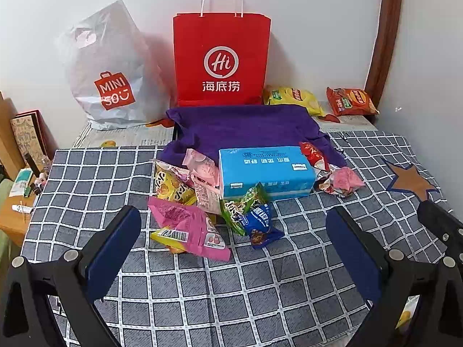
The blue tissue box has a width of eight centimetres.
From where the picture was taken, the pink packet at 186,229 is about twenty-six centimetres away.
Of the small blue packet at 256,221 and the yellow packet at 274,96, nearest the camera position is the small blue packet.
